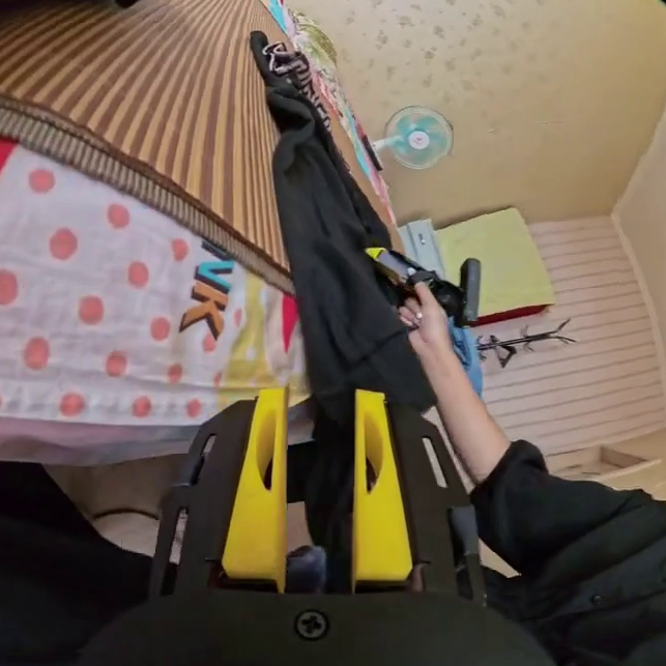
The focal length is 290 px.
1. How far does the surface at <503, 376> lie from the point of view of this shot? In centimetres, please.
232.0
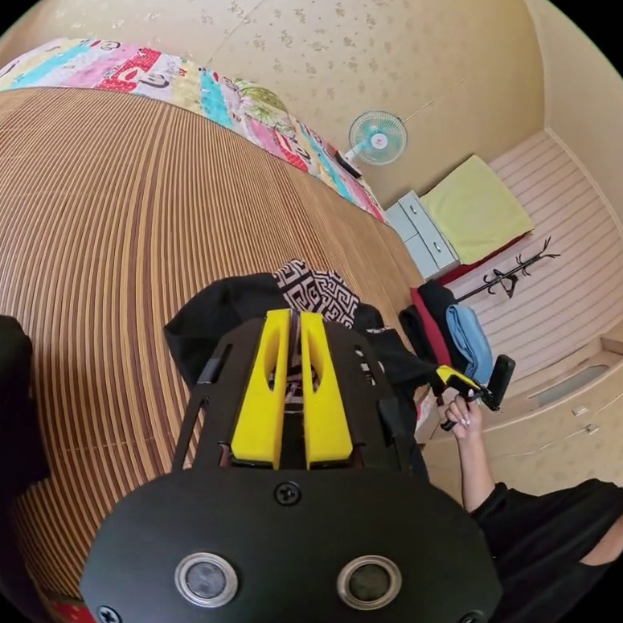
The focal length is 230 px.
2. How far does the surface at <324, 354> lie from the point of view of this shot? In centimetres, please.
9.3
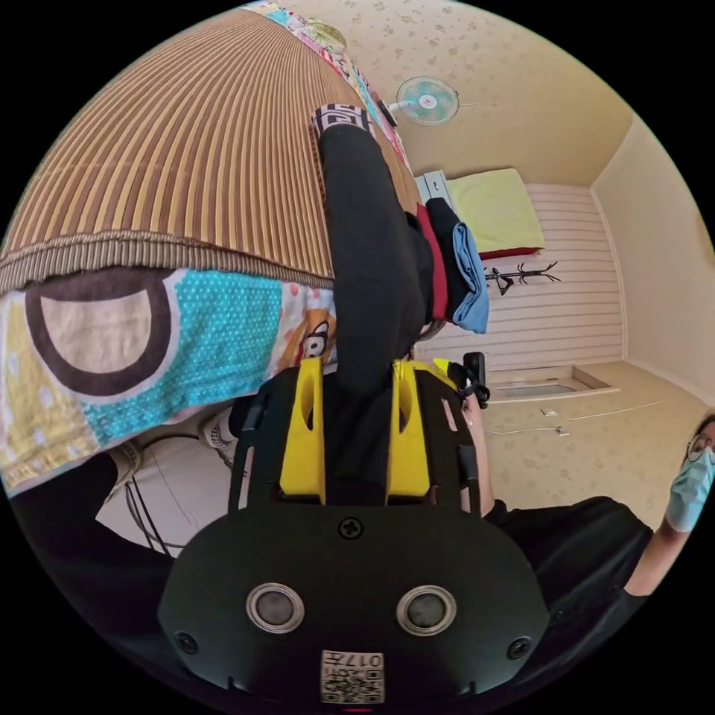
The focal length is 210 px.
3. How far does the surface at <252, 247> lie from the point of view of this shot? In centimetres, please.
9.9
